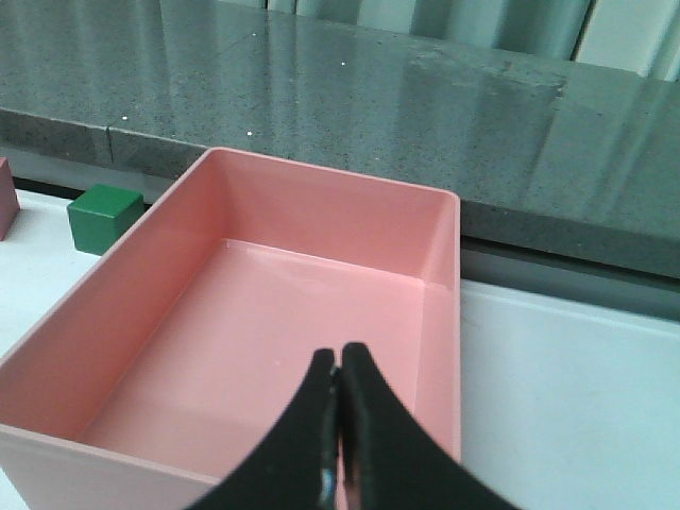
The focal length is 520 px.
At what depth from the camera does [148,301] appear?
412mm

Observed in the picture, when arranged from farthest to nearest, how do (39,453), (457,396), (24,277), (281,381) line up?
1. (24,277)
2. (281,381)
3. (457,396)
4. (39,453)

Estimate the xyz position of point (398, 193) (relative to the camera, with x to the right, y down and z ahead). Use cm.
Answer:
(5.8, -4.6, 48.9)

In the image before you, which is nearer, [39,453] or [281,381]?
[39,453]

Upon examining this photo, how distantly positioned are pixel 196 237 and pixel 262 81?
0.301 m

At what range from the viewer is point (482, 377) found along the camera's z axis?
443 mm

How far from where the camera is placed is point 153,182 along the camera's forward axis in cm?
55.0

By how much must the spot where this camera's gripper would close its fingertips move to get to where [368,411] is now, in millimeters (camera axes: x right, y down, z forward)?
(2, -5, -32)

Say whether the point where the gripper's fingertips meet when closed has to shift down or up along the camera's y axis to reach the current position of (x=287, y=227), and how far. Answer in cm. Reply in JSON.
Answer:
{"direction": "up", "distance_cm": 4.7}

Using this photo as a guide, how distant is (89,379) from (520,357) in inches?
13.67

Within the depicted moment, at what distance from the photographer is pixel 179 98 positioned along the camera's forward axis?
1.994 feet

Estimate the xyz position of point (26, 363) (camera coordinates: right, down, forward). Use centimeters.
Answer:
(-16.8, 6.6, 28.6)

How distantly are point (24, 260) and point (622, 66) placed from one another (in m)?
1.033

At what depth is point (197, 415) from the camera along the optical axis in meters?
0.372

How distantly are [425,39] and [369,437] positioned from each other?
1.031m

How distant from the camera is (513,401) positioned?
0.427 m

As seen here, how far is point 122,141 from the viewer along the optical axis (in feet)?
1.726

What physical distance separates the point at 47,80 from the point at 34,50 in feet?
0.373

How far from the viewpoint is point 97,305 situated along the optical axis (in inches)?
13.55

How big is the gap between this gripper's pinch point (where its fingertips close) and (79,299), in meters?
0.263

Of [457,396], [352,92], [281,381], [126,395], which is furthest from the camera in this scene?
[352,92]

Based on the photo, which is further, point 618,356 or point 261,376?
point 618,356

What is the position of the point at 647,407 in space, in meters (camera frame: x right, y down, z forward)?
(0.259, 0.137, 0.439)

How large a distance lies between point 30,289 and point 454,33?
885 millimetres

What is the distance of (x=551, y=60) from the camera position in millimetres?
1003

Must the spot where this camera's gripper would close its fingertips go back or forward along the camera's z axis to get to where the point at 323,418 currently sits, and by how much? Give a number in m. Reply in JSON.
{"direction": "back", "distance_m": 0.033}

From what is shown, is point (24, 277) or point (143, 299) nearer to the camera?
point (143, 299)
